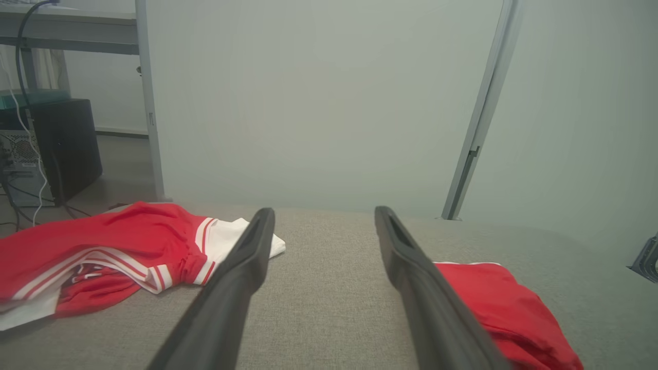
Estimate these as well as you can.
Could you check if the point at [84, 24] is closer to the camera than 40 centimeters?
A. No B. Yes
A
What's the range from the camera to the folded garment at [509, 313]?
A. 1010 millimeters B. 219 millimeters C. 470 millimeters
B
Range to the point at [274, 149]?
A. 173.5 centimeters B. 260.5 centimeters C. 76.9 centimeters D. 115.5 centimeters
C
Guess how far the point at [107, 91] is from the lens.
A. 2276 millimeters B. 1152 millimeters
A
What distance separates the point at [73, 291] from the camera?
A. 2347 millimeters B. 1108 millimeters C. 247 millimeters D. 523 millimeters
C
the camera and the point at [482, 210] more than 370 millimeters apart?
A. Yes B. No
A
